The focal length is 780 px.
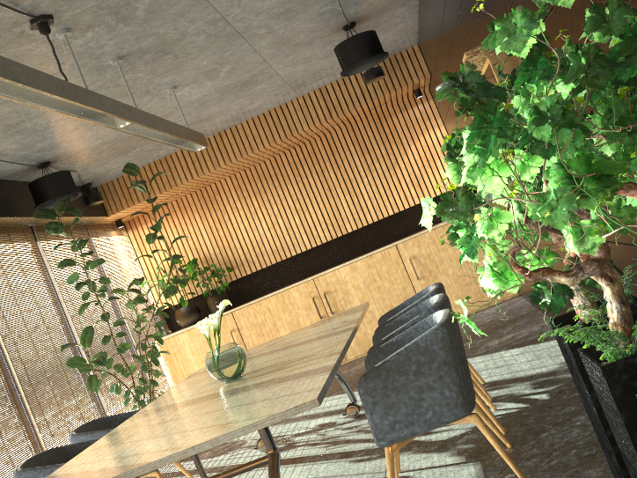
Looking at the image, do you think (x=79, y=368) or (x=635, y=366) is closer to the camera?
(x=635, y=366)

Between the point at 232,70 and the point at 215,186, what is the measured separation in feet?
13.0

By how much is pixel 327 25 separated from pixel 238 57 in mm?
909

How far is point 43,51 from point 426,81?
19.6 feet

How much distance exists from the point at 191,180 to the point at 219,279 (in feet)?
5.28

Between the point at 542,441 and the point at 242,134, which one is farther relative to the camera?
the point at 242,134

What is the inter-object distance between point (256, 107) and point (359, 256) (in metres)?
2.60

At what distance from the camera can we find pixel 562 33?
10.9 ft

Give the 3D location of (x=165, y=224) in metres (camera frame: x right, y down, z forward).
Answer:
(-2.26, -0.21, 11.53)

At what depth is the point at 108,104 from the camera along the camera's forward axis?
5134 millimetres

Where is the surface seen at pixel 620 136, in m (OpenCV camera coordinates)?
(0.67, -0.22, 1.73)

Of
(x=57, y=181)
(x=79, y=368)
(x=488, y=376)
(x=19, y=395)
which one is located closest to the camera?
(x=488, y=376)

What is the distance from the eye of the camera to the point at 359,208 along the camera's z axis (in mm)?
11171

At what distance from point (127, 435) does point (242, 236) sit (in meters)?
6.67

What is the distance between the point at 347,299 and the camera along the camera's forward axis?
10624mm

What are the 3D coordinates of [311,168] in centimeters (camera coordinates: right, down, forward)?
(-10, -101, 1123)

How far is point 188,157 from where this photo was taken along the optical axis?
10.3m

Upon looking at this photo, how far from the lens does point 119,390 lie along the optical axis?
8.69 metres

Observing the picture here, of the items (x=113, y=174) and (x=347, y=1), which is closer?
(x=347, y=1)

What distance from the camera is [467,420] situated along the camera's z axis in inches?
168

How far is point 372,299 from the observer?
10584 mm

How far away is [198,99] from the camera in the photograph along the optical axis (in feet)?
26.8

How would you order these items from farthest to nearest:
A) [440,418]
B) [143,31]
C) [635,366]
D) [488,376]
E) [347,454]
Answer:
1. [488,376]
2. [347,454]
3. [143,31]
4. [440,418]
5. [635,366]
